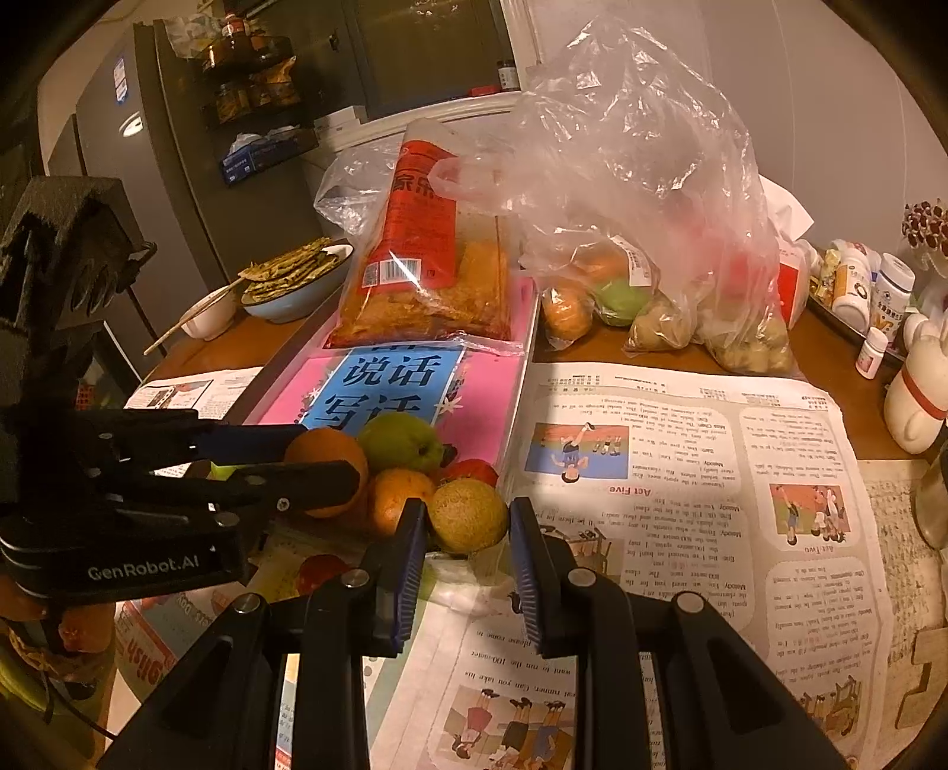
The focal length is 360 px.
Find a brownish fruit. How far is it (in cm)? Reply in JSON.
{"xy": [468, 514], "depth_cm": 10.8}
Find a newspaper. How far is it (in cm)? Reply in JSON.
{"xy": [682, 474], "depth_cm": 18.4}
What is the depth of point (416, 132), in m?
0.279
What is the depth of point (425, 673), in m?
0.136
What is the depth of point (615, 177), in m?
0.179
